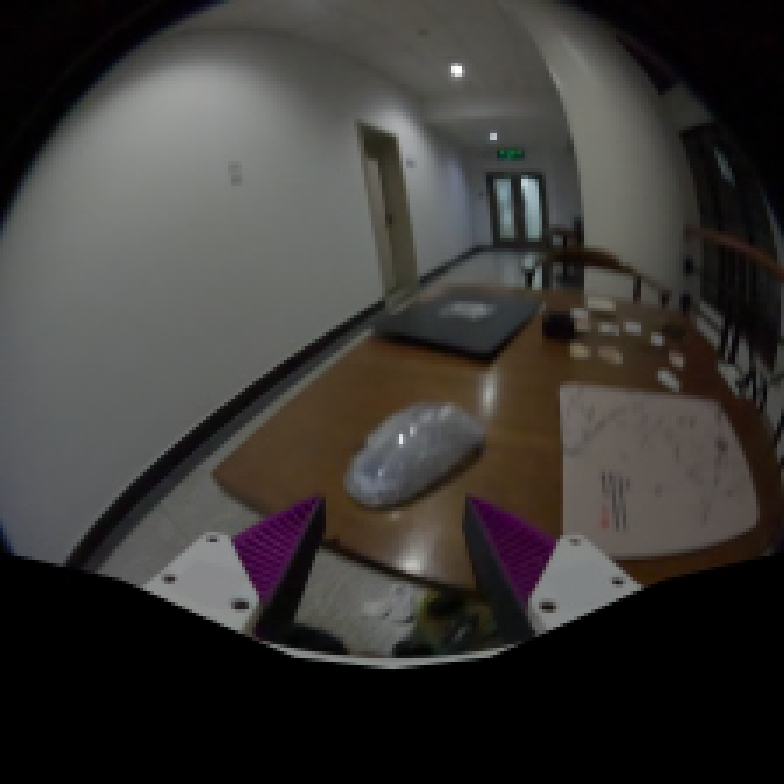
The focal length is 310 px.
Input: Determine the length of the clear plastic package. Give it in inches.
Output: About 4.5 inches.
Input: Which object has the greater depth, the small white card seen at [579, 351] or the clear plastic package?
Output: The small white card.
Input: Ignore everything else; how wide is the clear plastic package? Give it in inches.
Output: About 2.4 inches.
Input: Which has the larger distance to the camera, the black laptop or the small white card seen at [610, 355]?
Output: The black laptop.
